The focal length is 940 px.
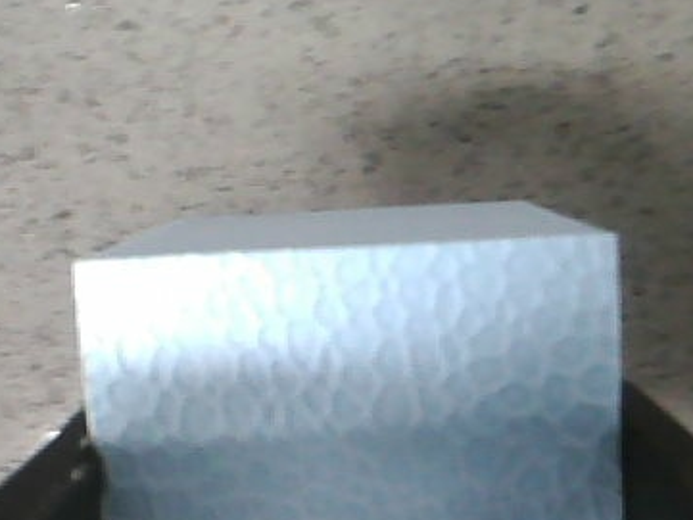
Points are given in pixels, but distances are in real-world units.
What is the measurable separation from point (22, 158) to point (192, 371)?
0.500ft

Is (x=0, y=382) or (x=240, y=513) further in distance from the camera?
(x=0, y=382)

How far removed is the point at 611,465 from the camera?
4.09 inches

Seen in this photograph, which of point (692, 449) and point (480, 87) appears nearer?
point (692, 449)

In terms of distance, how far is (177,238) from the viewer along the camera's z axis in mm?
125

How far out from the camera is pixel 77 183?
235mm

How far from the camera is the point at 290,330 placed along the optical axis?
0.104 m

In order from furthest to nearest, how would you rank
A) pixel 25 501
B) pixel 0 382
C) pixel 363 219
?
1. pixel 0 382
2. pixel 363 219
3. pixel 25 501

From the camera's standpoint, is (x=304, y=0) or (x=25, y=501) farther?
(x=304, y=0)

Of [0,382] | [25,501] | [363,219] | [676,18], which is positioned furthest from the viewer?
[0,382]

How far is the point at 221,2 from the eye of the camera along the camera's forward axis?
9.08 inches

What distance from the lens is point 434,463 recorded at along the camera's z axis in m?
0.106

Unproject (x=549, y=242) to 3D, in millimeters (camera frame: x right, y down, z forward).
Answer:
(23, -2, 105)

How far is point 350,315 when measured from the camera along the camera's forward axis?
10.5 centimetres

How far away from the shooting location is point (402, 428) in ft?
0.347

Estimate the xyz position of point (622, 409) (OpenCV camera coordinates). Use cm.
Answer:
(3.1, 1.6, 10.6)

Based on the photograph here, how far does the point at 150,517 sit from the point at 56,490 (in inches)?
0.59

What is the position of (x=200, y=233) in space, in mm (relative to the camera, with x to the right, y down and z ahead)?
(-20, -4, 130)

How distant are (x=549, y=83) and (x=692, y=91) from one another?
0.032m

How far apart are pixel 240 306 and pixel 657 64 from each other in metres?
0.151

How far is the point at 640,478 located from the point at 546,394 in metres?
0.013

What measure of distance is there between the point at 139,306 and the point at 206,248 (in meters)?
0.011

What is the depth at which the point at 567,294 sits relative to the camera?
105 mm
